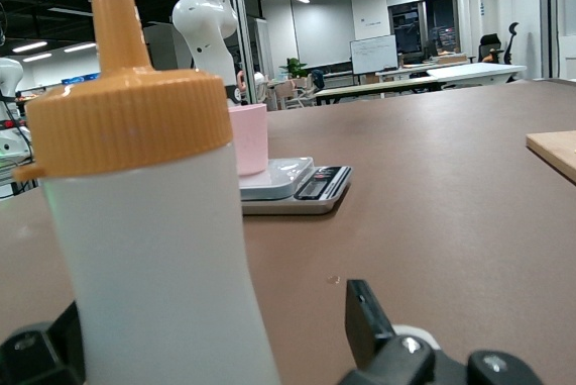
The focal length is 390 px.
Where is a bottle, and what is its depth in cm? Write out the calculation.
Location: (151, 233)
Opposite edges: (40, 185), (233, 149)
Apparent span = sqrt((233 - 40)**2 + (185 - 149)**2) = 196 px
Real span ~ 5.0 cm
Distance from the camera = focal length * real span / apparent span = 390 * 5.0 / 196 = 9.9 cm
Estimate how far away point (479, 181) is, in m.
0.462
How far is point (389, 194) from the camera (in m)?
0.464
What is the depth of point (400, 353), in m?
0.101
